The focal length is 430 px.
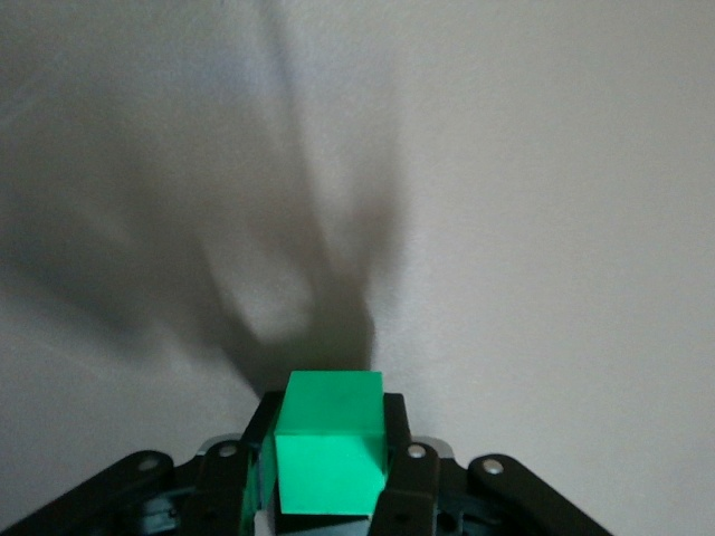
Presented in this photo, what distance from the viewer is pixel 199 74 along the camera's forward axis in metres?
0.12

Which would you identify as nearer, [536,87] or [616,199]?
[536,87]

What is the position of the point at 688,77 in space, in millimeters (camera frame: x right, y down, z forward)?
(113, -67, 148)

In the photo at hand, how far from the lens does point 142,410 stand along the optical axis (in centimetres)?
16.5

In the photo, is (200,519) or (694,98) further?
(694,98)

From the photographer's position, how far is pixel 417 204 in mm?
150

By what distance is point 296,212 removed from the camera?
0.14 m

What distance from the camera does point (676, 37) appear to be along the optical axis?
0.14m

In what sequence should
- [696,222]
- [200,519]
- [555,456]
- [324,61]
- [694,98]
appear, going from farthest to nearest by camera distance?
1. [555,456]
2. [696,222]
3. [694,98]
4. [324,61]
5. [200,519]

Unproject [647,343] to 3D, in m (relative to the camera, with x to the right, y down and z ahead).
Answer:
(0.130, 0.032, 0.195)

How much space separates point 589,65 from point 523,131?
0.03m

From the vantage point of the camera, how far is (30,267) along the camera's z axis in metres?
0.14

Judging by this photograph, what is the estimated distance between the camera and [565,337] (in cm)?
18.6

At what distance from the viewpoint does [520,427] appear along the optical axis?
8.00 inches

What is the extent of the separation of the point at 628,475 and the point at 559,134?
194mm

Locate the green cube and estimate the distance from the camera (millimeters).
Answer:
[331,444], 129 millimeters

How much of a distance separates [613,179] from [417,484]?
13.1cm

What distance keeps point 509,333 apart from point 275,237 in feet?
0.34
